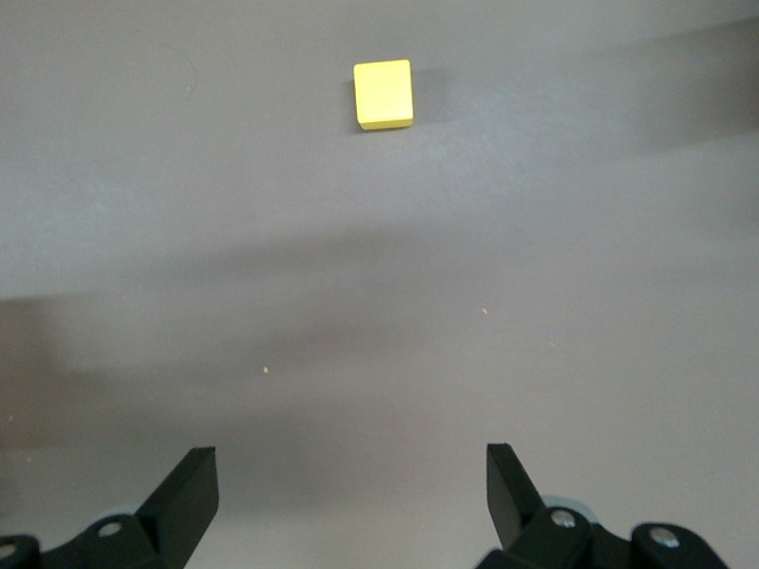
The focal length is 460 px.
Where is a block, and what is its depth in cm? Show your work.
Pixel: (383, 93)
Opposite edges: (355, 97), (412, 93)
Size in pixels = sqrt((412 - 355)**2 + (97 - 93)**2) = 57 px
Real size ~ 5.0 cm
Depth = focal length * real size / size in pixels = 460 * 5.0 / 57 = 40.4 cm
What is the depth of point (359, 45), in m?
0.438
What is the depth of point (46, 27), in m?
0.446
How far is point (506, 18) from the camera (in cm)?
42.7
